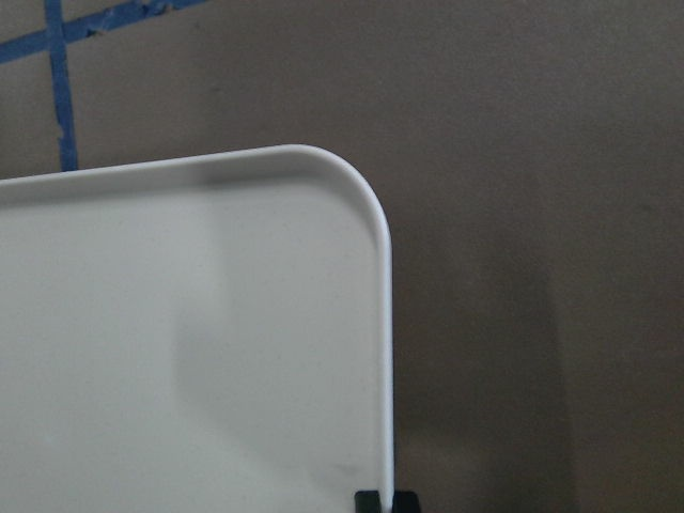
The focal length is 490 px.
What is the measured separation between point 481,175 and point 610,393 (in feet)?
0.283

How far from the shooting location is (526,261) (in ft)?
0.568

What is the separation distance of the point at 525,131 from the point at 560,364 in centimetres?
8.2

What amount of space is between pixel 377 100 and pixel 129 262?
12.2 centimetres

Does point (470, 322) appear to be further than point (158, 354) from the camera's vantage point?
No

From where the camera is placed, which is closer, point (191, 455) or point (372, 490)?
point (372, 490)

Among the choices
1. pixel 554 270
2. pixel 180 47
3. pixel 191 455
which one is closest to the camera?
pixel 554 270

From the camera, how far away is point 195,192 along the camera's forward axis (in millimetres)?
204

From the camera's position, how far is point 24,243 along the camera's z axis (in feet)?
0.747

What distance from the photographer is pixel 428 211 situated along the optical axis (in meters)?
0.182

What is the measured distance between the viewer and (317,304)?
0.184m

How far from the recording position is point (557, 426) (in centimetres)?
17.2

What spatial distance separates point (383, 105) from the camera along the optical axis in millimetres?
187

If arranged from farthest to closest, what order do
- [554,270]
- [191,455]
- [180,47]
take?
1. [180,47]
2. [191,455]
3. [554,270]

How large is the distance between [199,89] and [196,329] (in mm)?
101

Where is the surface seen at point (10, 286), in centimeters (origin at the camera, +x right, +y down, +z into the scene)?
(-15.4, 1.5, 22.7)

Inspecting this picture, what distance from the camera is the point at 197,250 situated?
0.656 feet

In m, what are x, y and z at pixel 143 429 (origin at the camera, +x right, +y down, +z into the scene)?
(-0.081, 0.071, 0.200)

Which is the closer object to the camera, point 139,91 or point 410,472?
point 410,472

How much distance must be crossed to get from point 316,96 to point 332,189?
0.039 meters

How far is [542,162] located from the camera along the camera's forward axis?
0.561 ft

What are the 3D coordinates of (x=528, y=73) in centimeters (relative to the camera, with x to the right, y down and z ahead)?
(6.4, -6.3, 17.1)

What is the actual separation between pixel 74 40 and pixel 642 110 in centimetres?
23.9
